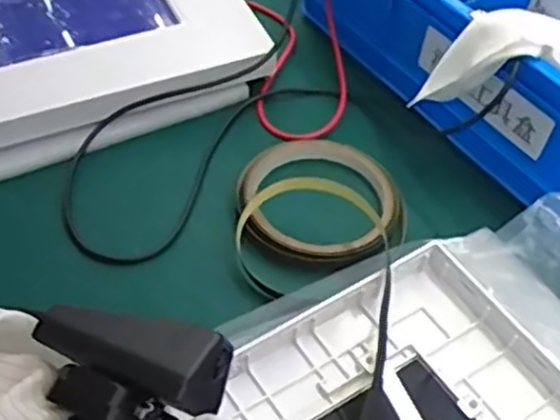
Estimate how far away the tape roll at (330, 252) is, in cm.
43.1
